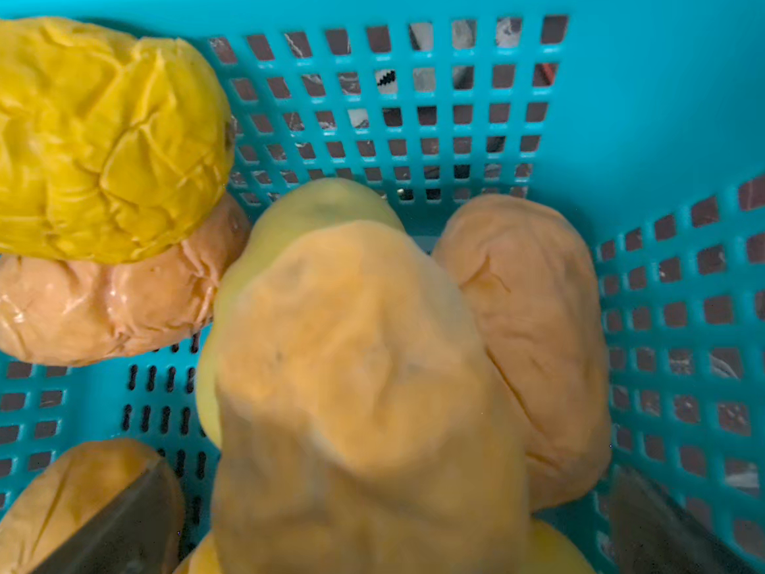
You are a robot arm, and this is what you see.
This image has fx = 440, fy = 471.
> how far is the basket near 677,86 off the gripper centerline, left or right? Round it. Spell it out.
right by seven centimetres
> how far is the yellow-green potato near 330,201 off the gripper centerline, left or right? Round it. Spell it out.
left by two centimetres
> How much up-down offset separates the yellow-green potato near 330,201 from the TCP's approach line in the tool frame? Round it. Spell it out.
up by three centimetres
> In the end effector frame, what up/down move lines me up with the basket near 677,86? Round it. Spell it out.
up by seven centimetres
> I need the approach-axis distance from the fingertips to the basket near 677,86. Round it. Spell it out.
five centimetres
